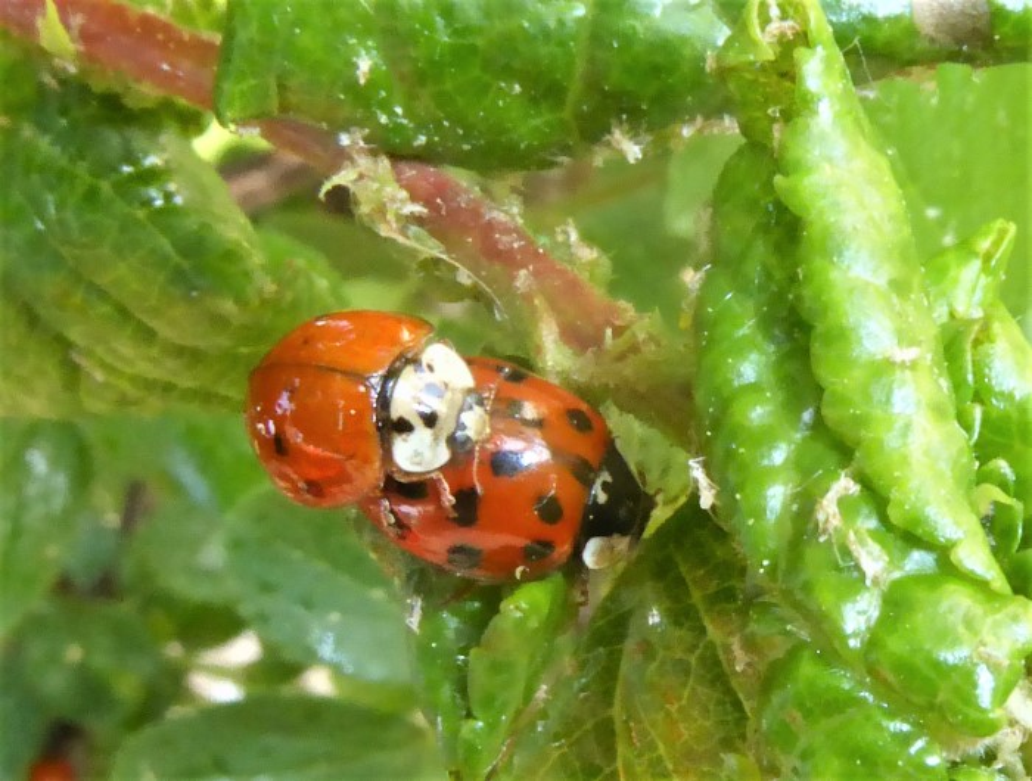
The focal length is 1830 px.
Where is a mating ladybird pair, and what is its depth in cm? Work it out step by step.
Position in the image: (440, 447)
Edges: (254, 370), (640, 529)
Apparent size = sqrt((640 - 254)^2 + (529 - 370)^2) = 417 px
Actual size: about 1.0 cm
Distance from the camera = focal length * actual size / apparent size = 1830 * 1.0 / 417 = 4.4 cm
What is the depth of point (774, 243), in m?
0.039
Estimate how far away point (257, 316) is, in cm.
5.0
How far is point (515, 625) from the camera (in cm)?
4.0
